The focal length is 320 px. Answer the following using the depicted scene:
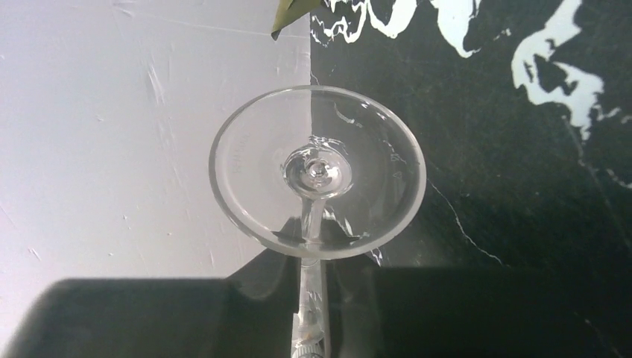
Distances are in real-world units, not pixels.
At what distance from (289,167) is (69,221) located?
9.46 inches

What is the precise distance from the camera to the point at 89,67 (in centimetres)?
20.1

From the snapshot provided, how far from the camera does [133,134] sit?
231 mm

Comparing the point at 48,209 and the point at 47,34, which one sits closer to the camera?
the point at 47,34

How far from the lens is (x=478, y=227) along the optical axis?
0.090 metres

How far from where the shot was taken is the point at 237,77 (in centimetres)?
22.7

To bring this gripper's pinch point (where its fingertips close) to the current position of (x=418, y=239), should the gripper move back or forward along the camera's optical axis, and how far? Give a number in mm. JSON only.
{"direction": "back", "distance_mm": 27}

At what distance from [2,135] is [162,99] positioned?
0.334 feet

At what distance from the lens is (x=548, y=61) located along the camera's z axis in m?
0.063

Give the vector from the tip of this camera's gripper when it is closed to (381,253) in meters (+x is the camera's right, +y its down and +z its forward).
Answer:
(0.033, 0.016, 0.009)

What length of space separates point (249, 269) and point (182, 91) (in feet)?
0.586

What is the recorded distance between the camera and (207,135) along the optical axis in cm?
24.6

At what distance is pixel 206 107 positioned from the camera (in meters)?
0.234

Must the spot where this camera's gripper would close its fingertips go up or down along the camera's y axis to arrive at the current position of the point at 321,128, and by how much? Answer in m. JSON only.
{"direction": "up", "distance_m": 0.038}

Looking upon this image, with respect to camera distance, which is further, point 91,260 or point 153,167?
point 91,260

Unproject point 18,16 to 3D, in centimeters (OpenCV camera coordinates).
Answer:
(-16.5, -9.2, 17.8)

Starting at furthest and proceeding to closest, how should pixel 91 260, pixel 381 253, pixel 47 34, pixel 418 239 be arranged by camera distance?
1. pixel 91 260
2. pixel 47 34
3. pixel 381 253
4. pixel 418 239

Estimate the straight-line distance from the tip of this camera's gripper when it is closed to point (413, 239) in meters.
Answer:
0.046

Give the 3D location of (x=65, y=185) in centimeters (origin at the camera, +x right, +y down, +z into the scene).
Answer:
(-18.6, 0.2, 23.8)

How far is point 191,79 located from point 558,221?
0.220 m

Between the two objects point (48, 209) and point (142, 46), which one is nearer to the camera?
point (142, 46)

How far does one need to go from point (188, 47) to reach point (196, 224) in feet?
0.493

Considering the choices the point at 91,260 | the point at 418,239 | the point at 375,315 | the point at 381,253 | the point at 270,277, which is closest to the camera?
the point at 375,315

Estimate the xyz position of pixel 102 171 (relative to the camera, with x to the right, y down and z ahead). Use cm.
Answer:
(-16.0, -0.8, 24.0)

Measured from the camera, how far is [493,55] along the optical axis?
76 mm

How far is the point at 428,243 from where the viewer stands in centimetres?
11.6

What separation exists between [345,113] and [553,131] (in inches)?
2.57
